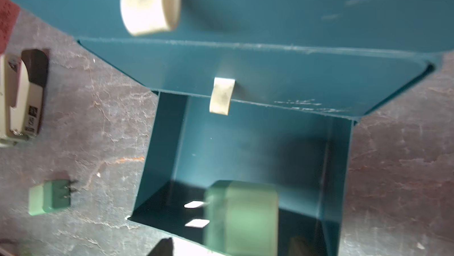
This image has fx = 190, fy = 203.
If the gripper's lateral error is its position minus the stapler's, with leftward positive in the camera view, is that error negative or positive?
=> Negative
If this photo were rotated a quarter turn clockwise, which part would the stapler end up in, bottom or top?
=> Top
